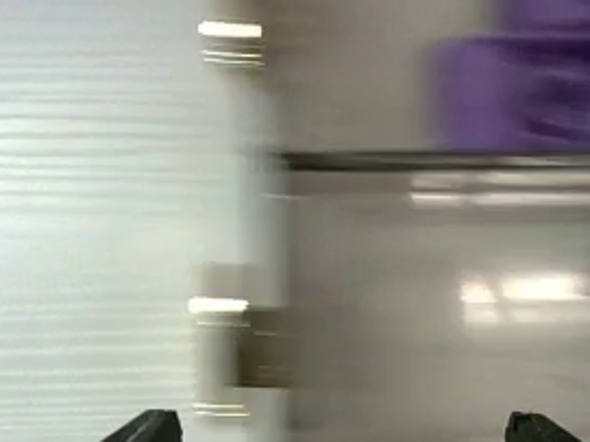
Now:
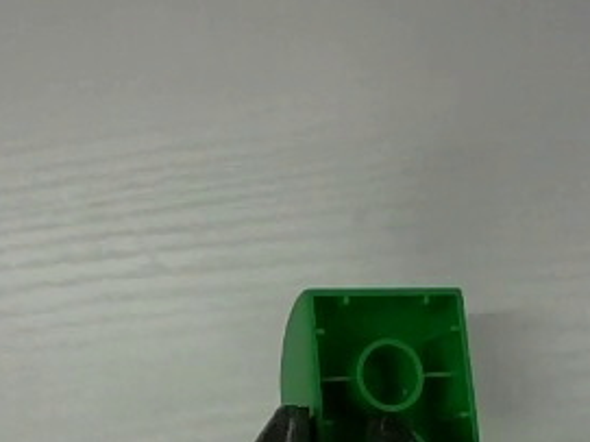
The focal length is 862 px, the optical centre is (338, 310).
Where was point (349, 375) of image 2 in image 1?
moved
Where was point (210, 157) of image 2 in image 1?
out of view
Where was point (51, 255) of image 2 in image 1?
out of view
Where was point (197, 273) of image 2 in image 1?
out of view
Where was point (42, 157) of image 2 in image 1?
out of view
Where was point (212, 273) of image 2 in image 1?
out of view
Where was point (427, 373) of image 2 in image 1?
out of view
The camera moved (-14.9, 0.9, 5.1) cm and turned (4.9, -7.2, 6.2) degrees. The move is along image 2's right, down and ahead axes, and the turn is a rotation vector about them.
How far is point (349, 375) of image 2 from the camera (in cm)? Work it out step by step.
Same point in image 1: it moved, so can't triangulate
Estimated depth ≈ 14.3 cm
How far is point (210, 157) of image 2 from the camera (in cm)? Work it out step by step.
Same point in image 1: out of view, so can't triangulate
Estimated depth ≈ 20.8 cm
